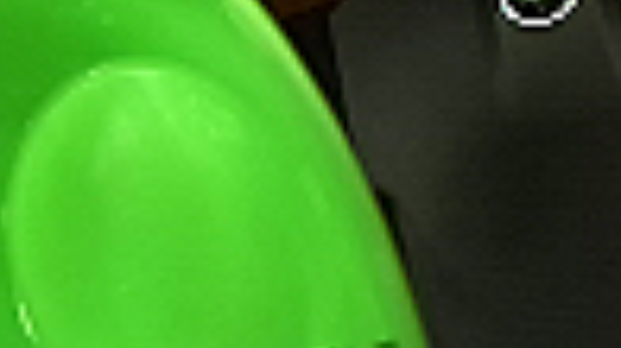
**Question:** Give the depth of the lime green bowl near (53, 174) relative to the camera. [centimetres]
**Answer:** 17.0

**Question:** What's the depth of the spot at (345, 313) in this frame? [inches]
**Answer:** 4.9

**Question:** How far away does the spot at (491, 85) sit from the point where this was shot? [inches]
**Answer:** 18.1

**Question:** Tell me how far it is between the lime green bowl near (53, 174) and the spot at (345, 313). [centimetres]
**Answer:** 10.2

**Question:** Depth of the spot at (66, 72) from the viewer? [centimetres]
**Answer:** 16.1

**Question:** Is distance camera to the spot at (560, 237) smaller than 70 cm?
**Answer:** yes

